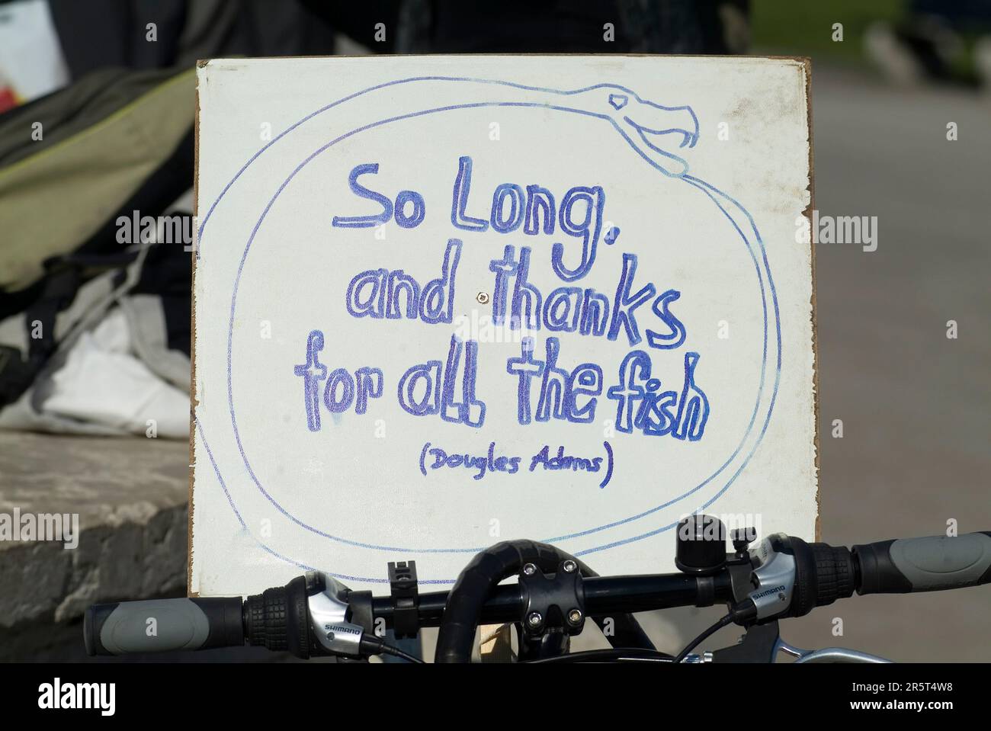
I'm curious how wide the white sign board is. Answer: 1.6 feet
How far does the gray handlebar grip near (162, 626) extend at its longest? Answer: 0.3 feet
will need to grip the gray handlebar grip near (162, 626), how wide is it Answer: 0.1 feet
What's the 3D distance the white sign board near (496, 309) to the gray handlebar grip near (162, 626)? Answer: 1.2 feet
